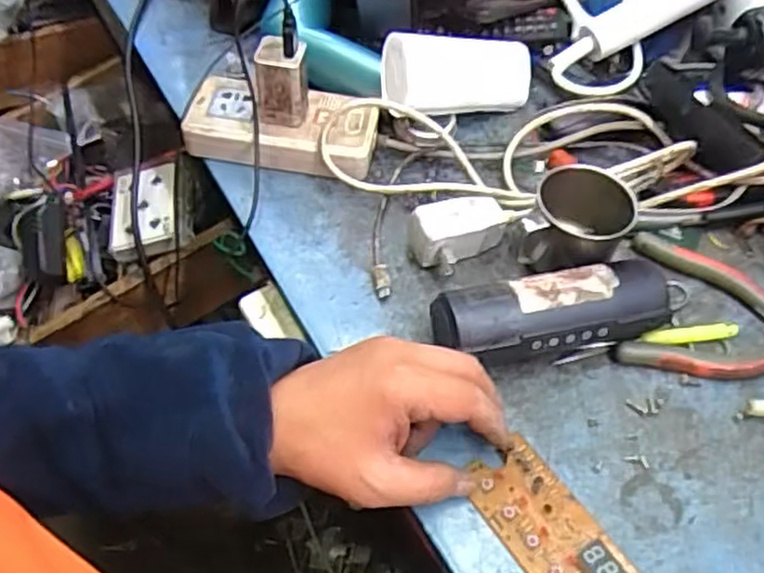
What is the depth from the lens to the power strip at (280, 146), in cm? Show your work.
Opposite edges: (185, 114), (375, 144)
Real size across the view ≈ 15.5 cm
Size in the image = √((375 − 185)² + (144 − 114)²) = 192 px
Focal length ≈ 700 px
Depth = focal length × real size ÷ size in the image = 700 × 15.5 ÷ 192 = 56.5 cm
